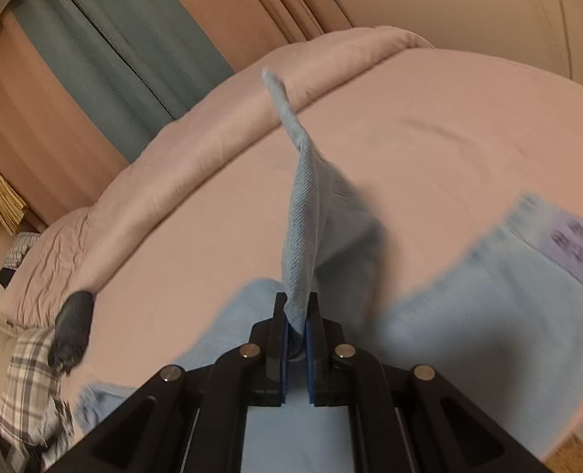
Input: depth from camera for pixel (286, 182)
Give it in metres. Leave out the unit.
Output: 0.404
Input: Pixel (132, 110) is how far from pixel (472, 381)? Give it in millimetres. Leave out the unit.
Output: 1585
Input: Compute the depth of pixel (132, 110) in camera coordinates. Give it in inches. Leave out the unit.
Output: 42.4
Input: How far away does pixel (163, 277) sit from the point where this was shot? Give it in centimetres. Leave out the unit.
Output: 44.1
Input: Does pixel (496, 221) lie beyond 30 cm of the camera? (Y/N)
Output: N
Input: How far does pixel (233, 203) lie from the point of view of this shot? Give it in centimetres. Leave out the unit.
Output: 46.2
